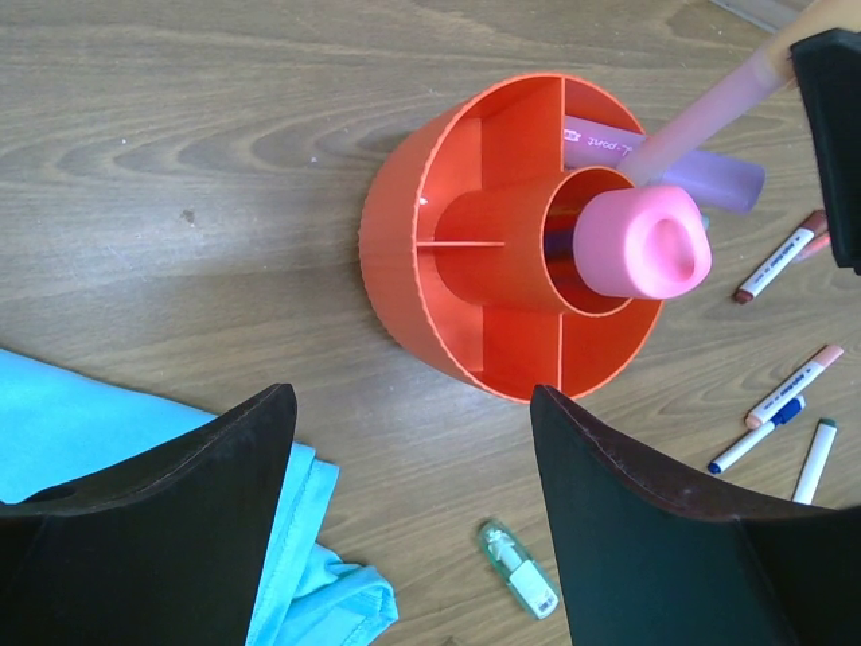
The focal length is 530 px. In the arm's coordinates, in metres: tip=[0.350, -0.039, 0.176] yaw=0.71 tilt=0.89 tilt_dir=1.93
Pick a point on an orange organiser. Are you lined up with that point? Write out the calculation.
Orange organiser: pixel (404, 271)
Spot straight below the gripper: (311, 347)
Error right in the image ≈ 0.023 m
Error up in the image ≈ 0.039 m
Image right, in the arm's axes = (cos(yaw), sin(yaw)) = (cos(0.71), sin(0.71)) = (0.758, 0.652)
Image up, in the arm's axes = (-sin(yaw), cos(yaw)) = (-0.652, 0.758)
Move = error right * image right + error up * image up = 0.023 * (0.758, 0.652) + 0.039 * (-0.652, 0.758) = (-0.008, 0.045) m
Goal = tip + move = (0.350, -0.039) + (-0.008, 0.045) = (0.342, 0.006) m
Distance to move = sqrt((-0.008)^2 + 0.045^2) = 0.046 m
Lined up (within 0.02 m)? 0.046 >= 0.02, so no
